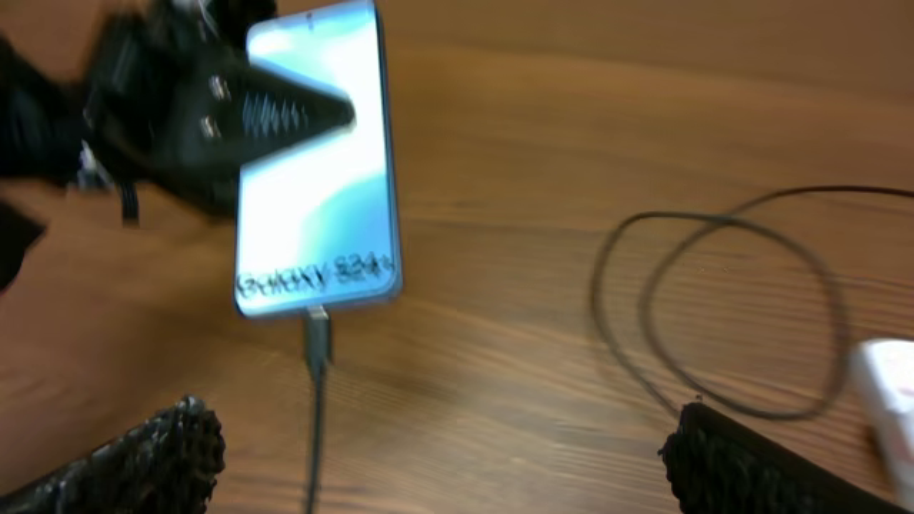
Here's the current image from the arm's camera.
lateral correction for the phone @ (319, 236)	Left
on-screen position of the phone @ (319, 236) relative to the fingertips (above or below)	Above
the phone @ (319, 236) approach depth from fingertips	119 millimetres
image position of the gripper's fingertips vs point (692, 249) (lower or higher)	Lower
